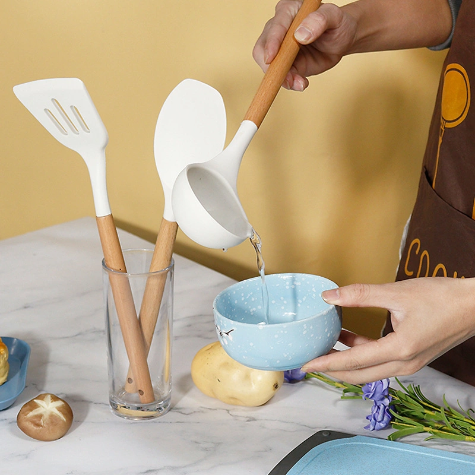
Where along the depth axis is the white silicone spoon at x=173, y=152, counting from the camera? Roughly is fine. 92 centimetres.
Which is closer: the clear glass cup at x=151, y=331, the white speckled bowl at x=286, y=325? The white speckled bowl.
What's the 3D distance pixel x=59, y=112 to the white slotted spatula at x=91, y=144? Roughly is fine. 4 centimetres.
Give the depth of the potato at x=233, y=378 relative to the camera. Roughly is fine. 93 centimetres.
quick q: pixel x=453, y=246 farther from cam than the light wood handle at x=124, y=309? Yes.
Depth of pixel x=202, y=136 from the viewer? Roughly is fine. 92 centimetres.
